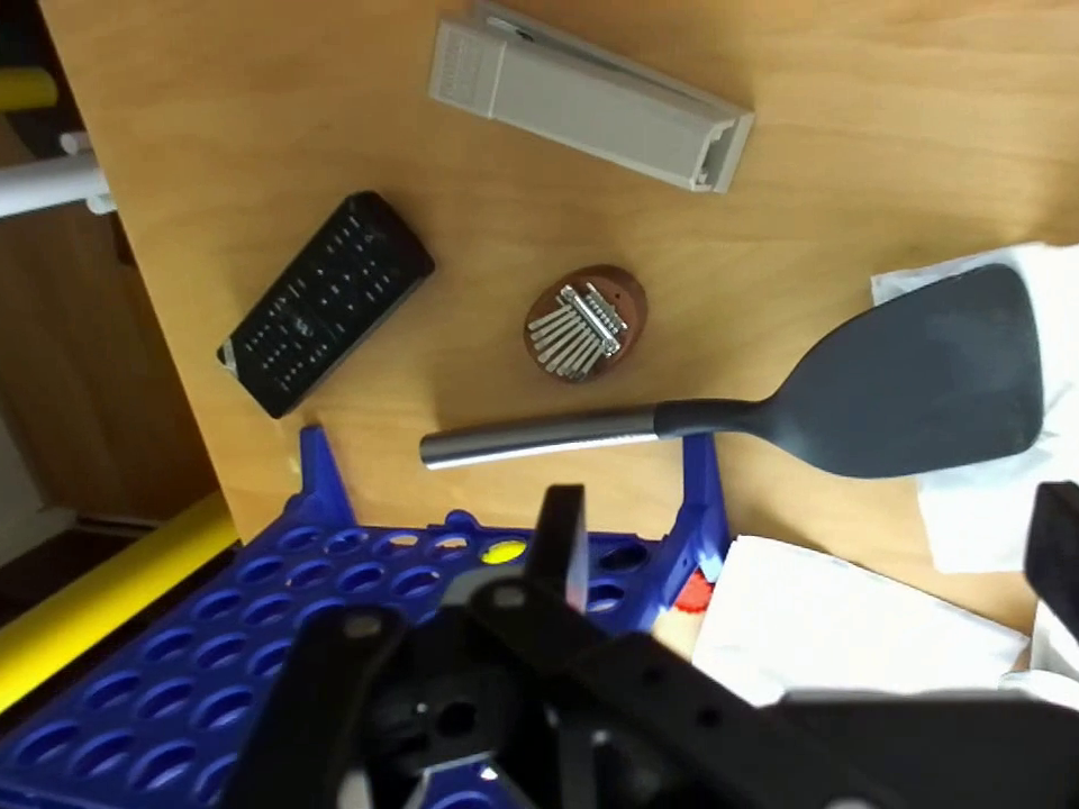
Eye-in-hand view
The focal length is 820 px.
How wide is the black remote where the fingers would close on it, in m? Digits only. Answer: 0.056
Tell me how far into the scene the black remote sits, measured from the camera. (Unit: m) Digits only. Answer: 0.440
